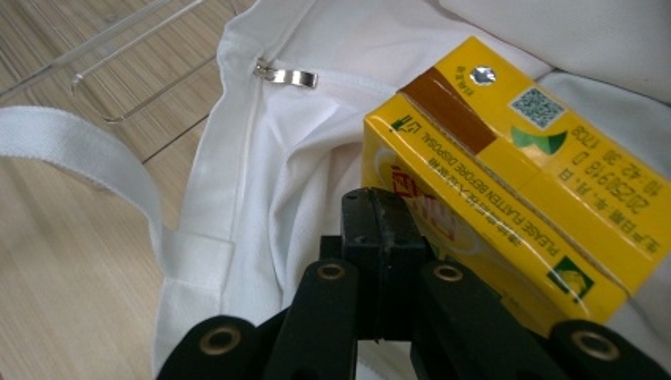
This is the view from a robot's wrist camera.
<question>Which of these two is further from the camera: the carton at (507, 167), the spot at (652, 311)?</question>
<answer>spot at (652, 311)</answer>
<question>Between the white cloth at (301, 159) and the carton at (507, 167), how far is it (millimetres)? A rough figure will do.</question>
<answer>85</answer>
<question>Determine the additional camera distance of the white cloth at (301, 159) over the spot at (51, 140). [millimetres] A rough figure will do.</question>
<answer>37</answer>
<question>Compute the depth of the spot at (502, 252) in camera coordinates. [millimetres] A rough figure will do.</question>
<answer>93</answer>
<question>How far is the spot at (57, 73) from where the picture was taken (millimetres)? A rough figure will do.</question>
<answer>243</answer>
